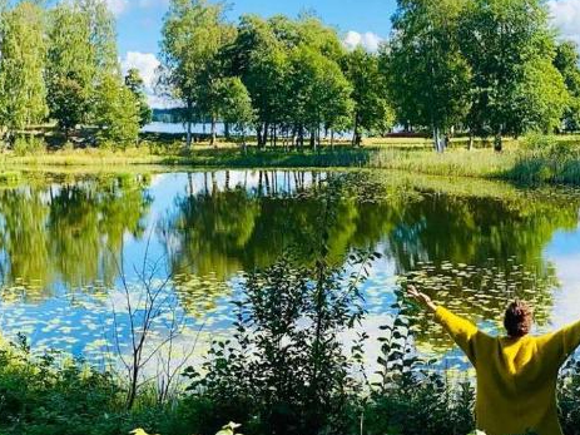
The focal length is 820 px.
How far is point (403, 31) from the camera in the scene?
52.6 m

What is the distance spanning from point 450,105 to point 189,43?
29305mm

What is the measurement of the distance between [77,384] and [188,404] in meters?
2.13

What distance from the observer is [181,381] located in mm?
11877

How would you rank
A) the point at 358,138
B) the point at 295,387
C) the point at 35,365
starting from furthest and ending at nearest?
1. the point at 358,138
2. the point at 35,365
3. the point at 295,387

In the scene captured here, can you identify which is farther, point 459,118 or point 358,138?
point 358,138

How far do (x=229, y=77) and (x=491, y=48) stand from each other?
2663 cm

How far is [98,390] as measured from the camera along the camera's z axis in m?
10.2

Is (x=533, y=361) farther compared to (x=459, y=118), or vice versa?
(x=459, y=118)

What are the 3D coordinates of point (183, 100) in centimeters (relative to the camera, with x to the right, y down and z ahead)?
(-926, -1038, 7356)

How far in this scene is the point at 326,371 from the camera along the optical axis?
8.34 meters

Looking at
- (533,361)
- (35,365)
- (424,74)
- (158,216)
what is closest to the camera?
(533,361)

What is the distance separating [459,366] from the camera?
39.3 feet

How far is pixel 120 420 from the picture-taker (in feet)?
29.6

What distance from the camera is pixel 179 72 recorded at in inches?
2858

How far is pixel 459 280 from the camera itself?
59.6 ft

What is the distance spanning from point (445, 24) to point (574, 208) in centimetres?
2469

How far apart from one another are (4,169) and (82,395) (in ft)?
159

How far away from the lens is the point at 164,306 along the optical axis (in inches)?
667

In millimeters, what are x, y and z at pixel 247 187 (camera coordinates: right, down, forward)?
(-2140, -1617, 43421)

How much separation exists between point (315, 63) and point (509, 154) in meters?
24.7

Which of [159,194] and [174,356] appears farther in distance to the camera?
[159,194]

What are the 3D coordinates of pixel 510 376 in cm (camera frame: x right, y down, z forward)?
(152, 110, 561)
